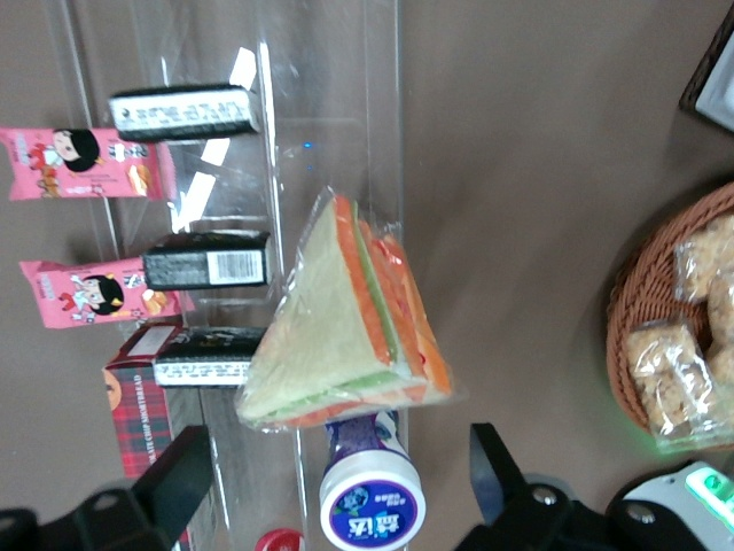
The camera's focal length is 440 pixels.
Tell me if the tool tip is pointed at the sandwich near (345, 334) with no more than 10 mm of miss. no
What is the two-direction offset between the gripper axis and the blue-capped bottle near (369, 493) (mm)? A rough figure will do. right by 8 mm, down by 64 mm
Compute the distance along the gripper's forward axis from the finger tips to the blue-capped bottle near (369, 493). Answer in mm. A rough figure will do. 59 mm
